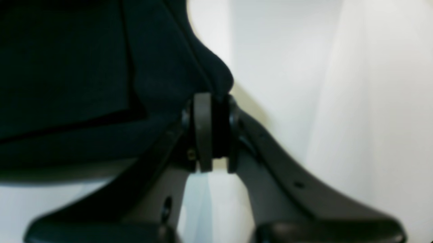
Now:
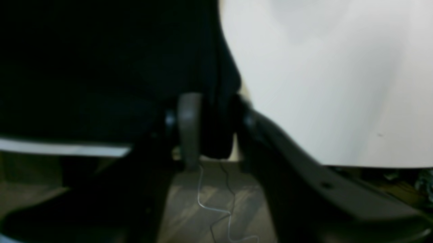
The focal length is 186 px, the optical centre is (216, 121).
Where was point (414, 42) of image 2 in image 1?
[374, 156]
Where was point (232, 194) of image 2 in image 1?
out of view
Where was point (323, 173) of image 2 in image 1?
on the gripper
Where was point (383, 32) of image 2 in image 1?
[342, 161]
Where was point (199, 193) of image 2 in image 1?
out of view
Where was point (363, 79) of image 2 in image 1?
hidden
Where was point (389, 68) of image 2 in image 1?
[361, 184]
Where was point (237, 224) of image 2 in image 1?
out of view
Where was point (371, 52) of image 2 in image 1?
[338, 179]
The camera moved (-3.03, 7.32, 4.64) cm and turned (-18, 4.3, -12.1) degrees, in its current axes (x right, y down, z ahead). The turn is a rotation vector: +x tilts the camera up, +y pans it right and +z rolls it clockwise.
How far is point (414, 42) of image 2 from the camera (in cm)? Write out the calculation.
Same point in image 1: (374, 156)
Lens distortion: too large to triangulate
Estimated depth ≈ 15.5 cm
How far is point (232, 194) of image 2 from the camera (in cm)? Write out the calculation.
Same point in image 1: out of view, so can't triangulate
Estimated depth ≈ 104.5 cm
